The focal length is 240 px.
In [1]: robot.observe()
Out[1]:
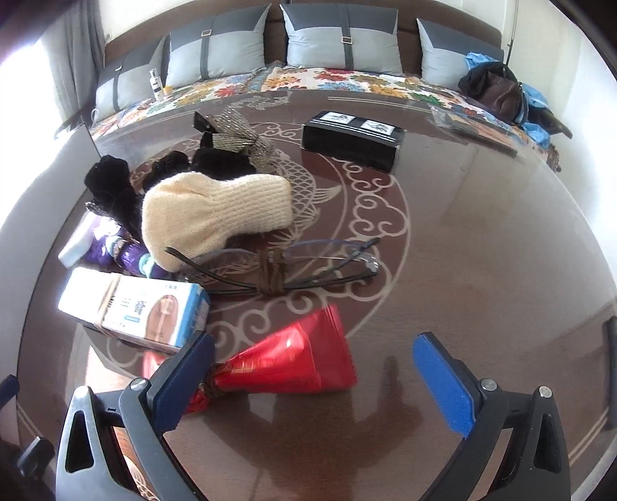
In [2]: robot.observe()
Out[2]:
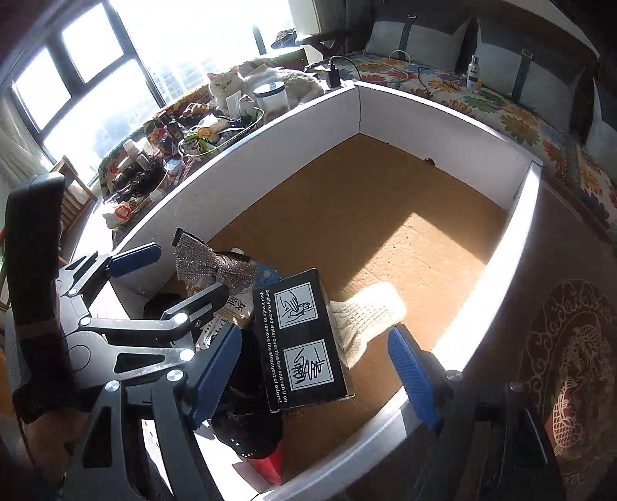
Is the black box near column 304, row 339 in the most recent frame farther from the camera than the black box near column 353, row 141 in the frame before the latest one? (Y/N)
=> N
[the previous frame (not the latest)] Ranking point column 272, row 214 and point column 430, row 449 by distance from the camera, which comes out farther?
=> point column 272, row 214
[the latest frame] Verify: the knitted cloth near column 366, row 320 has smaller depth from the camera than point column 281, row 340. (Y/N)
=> N
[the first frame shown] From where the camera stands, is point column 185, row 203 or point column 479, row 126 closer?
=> point column 185, row 203
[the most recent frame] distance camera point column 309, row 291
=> 0.175 m
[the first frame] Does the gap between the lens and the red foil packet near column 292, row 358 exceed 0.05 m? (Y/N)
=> Y
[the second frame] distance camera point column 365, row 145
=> 0.355 m
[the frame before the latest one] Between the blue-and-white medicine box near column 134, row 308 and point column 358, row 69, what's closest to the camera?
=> the blue-and-white medicine box near column 134, row 308
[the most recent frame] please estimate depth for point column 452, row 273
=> 0.227 m
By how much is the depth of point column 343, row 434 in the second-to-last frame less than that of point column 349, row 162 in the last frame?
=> 0.238 m
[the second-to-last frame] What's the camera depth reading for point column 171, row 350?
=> 0.107 m
